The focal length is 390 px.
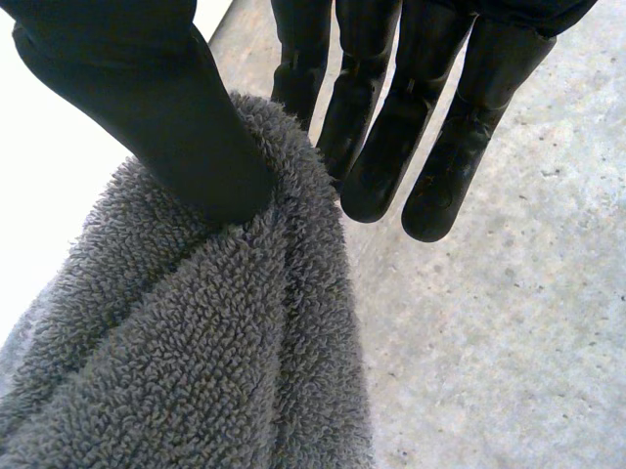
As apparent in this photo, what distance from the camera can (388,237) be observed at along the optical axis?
0.663 meters

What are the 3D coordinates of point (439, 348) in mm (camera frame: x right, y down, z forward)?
(205, 185, 605)

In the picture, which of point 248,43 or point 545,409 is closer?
point 545,409

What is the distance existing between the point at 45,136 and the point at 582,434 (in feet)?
3.251

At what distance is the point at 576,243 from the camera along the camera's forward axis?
1.846ft

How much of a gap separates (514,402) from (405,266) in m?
0.252

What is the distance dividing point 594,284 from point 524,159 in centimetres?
21.1

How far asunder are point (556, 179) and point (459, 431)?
0.411m

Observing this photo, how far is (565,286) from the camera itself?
558 millimetres

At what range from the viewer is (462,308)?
603 millimetres

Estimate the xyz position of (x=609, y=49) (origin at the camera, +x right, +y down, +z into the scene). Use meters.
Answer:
(0.464, -0.282, 0.591)

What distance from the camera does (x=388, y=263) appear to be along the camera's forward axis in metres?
0.656

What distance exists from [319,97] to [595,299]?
568 millimetres

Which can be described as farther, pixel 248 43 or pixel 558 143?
pixel 248 43

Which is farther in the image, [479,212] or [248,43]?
[248,43]

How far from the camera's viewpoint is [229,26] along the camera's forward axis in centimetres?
87.7

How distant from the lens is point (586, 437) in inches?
20.48

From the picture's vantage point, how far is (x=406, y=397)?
0.610 metres

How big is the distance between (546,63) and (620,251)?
319 millimetres

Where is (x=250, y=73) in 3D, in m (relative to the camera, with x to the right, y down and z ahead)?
(-0.127, -0.341, 0.831)

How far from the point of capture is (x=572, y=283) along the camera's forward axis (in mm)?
556
